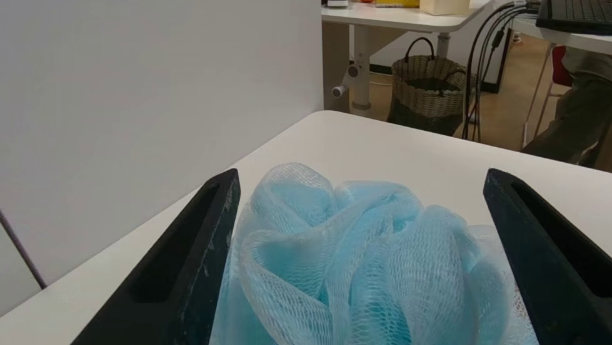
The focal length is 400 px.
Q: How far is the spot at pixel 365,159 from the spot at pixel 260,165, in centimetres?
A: That's roughly 12.4 cm.
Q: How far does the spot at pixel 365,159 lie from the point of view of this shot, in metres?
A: The spot at pixel 365,159 sits about 0.475 m away.
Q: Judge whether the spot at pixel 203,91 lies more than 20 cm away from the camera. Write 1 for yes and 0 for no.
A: 1
